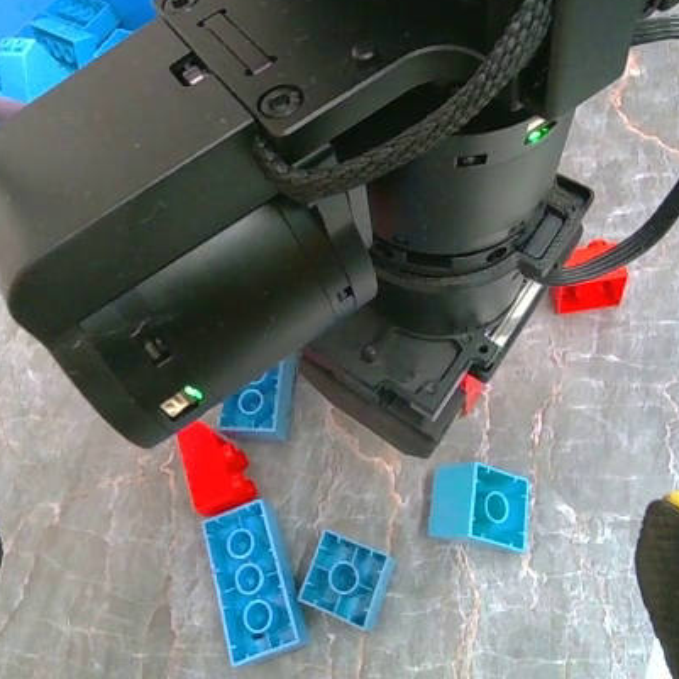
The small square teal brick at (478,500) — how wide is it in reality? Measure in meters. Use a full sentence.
The estimated width of the small square teal brick at (478,500) is 0.042 meters.
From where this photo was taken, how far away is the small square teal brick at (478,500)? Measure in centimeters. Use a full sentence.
The camera sees the small square teal brick at (478,500) at a depth of 29.0 centimeters.
